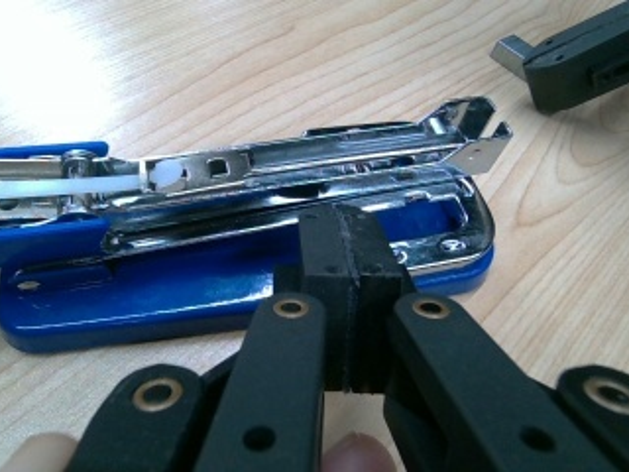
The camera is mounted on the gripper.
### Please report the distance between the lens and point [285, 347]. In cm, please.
6.1 cm.

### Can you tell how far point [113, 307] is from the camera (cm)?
9.9 cm.

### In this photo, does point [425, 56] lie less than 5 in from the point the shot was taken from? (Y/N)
N.

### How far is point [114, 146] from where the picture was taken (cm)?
14.1 cm.

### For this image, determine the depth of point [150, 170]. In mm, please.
97 mm.

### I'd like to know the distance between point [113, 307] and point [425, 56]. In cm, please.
17.0 cm.

